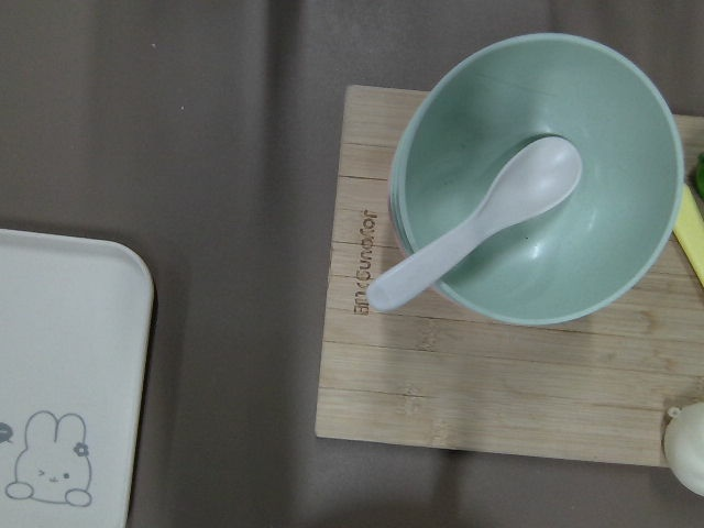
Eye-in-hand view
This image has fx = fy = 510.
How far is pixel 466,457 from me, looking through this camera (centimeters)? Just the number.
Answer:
35.2
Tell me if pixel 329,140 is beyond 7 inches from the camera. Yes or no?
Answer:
yes
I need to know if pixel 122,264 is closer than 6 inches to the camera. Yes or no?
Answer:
no
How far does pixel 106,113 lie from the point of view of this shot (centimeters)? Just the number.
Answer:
35.8
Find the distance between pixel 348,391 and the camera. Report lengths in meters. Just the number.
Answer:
0.346
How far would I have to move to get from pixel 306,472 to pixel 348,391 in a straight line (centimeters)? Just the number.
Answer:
6.4
